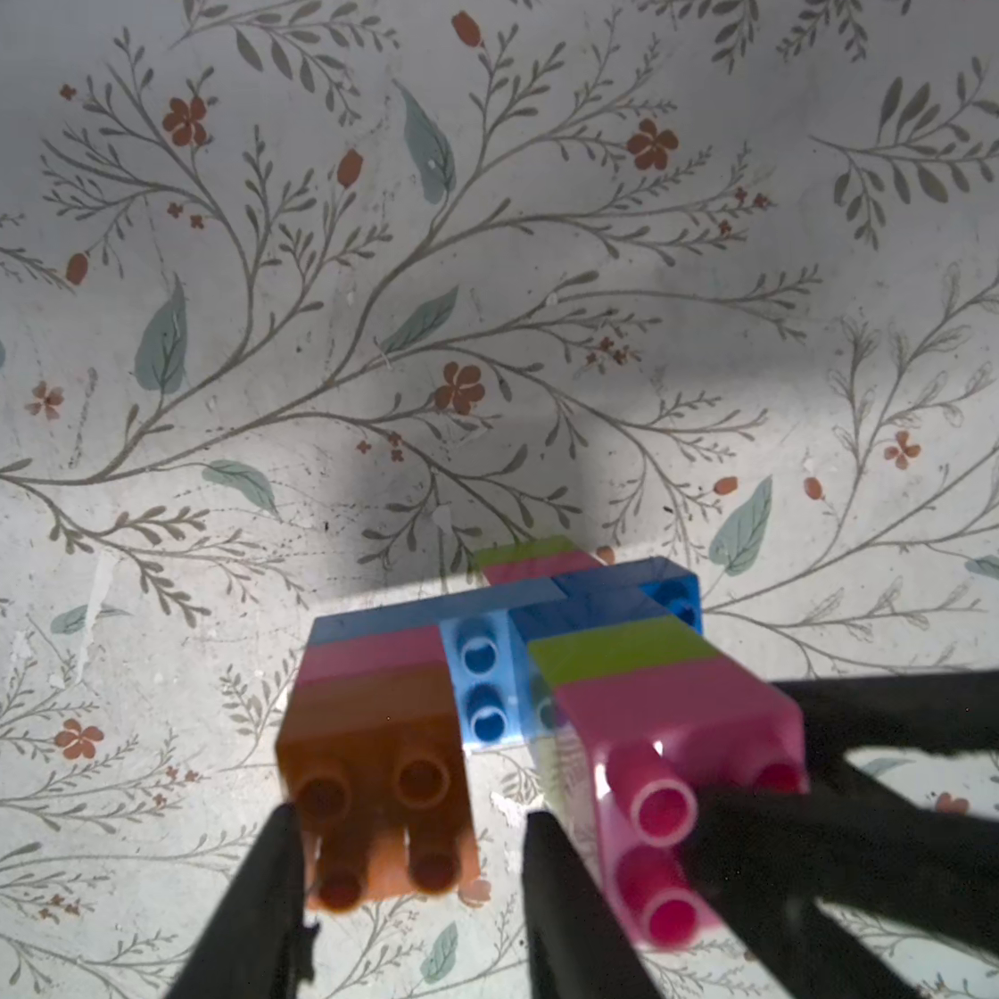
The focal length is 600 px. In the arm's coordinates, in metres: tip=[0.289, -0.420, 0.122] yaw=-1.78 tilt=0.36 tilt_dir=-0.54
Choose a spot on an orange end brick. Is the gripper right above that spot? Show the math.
Orange end brick: at (381, 736)
Spot straight below the gripper: (428, 824)
Error right in the picture ≈ -0.008 m
Error up in the picture ≈ 0.014 m
Picture right, in the arm's axes = (cos(yaw), sin(yaw)) = (cos(-1.78), sin(-1.78)) = (-0.208, -0.978)
Picture up, in the arm's axes = (-sin(yaw), cos(yaw)) = (0.978, -0.208)
Move = error right · picture right + error up · picture up = -0.008 · (-0.208, -0.978) + 0.014 · (0.978, -0.208) = (0.015, 0.005) m
Target = tip + move = (0.289, -0.420) + (0.015, 0.005) = (0.304, -0.415) m
Distance to move = √(0.015² + 0.005²) = 0.016 m
Lined up (within 0.02 m)? 0.016 < 0.02, so yes
